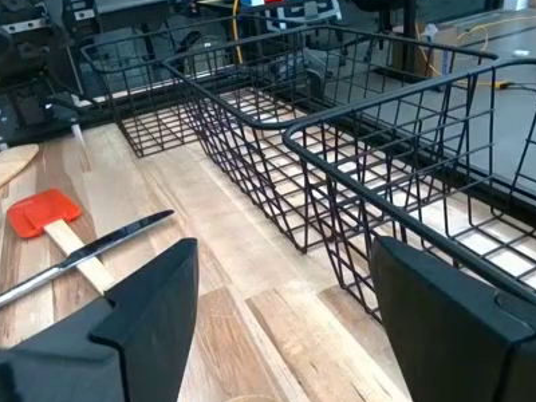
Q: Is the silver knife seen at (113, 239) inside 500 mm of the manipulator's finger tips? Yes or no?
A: Yes.
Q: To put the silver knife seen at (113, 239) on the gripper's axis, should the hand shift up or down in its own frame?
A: Down.
